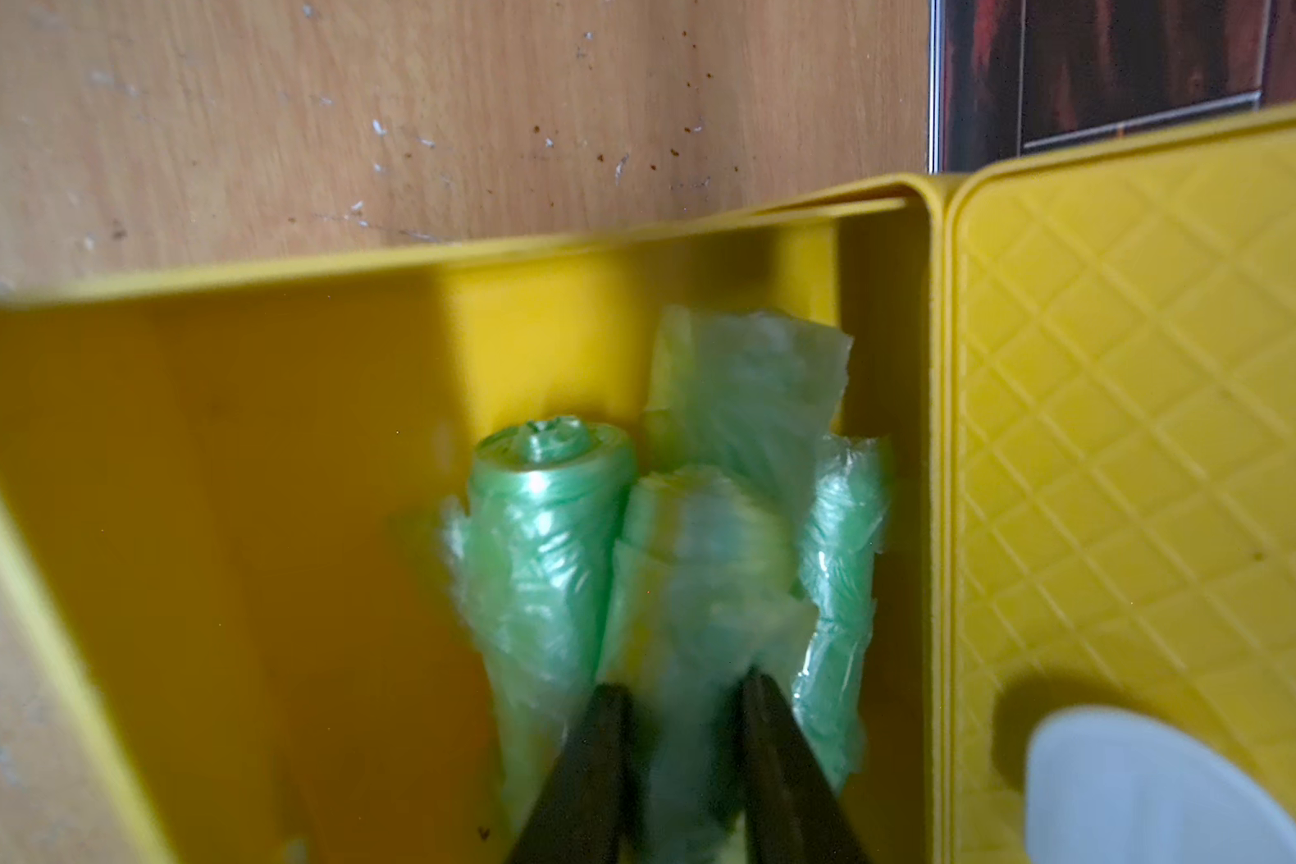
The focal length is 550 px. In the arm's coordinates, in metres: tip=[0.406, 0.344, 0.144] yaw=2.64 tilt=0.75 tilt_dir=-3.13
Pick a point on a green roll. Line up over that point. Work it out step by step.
Green roll: at (690, 556)
Going straight down, the gripper lands at: (672, 710)
Gap right in the image ~ 0.002 m
Gap up in the image ~ 0.026 m
Image right, in the arm's axes = (cos(yaw), sin(yaw)) = (cos(2.64), sin(2.64)) = (-0.877, 0.481)
Image up, in the arm's axes = (-sin(yaw), cos(yaw)) = (-0.481, -0.877)
Move = gap right * image right + gap up * image up = 0.002 * (-0.877, 0.481) + 0.026 * (-0.481, -0.877) = (-0.014, -0.022) m
New position = tip + move = (0.406, 0.344) + (-0.014, -0.022) = (0.392, 0.322) m
Distance to move = sqrt((-0.014)**2 + (-0.022)**2) = 0.026 m
Lined up already (within 0.02 m)? 0.026 >= 0.02, so no
